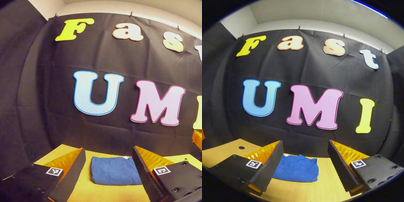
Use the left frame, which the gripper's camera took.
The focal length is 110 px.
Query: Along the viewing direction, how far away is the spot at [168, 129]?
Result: 57.0 cm
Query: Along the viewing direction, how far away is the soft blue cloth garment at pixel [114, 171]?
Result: 42.5 cm
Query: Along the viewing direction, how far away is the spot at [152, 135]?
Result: 58.1 cm
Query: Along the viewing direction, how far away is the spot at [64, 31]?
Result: 65.5 cm
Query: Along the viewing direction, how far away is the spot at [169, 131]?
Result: 56.9 cm
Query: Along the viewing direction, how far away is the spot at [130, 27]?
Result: 63.8 cm
